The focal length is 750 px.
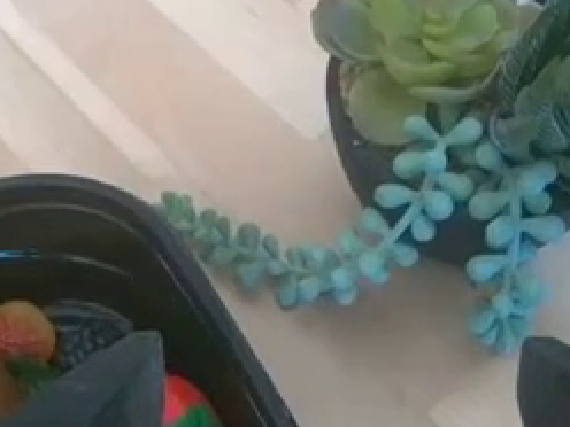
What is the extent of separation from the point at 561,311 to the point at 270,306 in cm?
10.0

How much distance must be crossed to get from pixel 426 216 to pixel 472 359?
0.194ft

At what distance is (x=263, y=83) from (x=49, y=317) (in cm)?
13.6

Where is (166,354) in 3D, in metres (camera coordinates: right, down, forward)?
(-0.036, 0.043, 0.224)

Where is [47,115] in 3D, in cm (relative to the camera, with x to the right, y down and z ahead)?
(-9.8, -4.0, 30.9)

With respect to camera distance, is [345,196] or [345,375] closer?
[345,375]

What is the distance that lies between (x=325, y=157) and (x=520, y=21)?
93 mm

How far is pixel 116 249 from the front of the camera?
23.1 cm

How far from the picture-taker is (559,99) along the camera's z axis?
7.47 inches

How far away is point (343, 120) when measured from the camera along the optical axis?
237 millimetres

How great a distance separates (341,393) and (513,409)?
0.06 metres

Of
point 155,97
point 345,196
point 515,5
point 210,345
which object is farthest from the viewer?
point 155,97

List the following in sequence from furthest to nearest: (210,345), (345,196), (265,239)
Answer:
(345,196), (265,239), (210,345)

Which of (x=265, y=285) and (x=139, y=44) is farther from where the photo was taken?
(x=139, y=44)

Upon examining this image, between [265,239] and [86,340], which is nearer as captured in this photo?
[86,340]

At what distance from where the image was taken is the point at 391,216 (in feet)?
0.72

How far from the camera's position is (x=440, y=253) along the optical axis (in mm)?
240

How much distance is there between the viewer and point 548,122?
194 mm

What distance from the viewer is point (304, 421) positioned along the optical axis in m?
0.23

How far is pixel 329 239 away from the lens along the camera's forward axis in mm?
272

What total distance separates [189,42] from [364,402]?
0.591 ft

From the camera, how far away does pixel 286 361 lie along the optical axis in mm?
245

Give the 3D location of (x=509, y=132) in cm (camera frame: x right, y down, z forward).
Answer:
(5.9, -2.1, 19.9)
